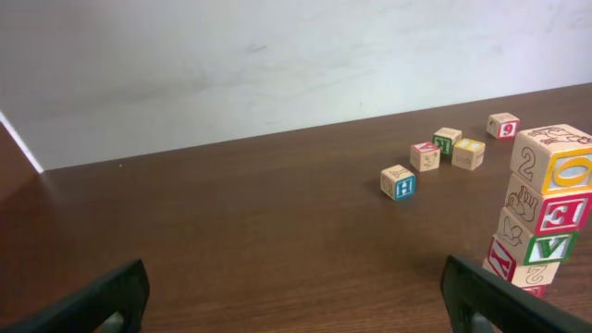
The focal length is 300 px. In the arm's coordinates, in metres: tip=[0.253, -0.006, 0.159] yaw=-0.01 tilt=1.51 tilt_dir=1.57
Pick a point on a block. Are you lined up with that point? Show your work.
Block: at (551, 153)
Where the gripper would land if lowered vertically: below the image
Gap right in the image ≈ 0.141 m
Gap up in the image ≈ 0.083 m
Image right, in the arm's axes = (cos(yaw), sin(yaw)) = (cos(-0.01), sin(-0.01)) = (1.000, -0.010)
Image up, in the arm's axes = (-sin(yaw), cos(yaw)) = (0.010, 1.000)
Move = gap right · image right + gap up · image up = 0.141 · (1.000, -0.010) + 0.083 · (0.010, 1.000) = (0.142, 0.082) m
Target = tip + move = (0.253, -0.006) + (0.142, 0.082) = (0.395, 0.076) m
Distance to move = √(0.142² + 0.082²) = 0.164 m
Lined up (within 0.02 m)? 0.164 ≥ 0.02, so no
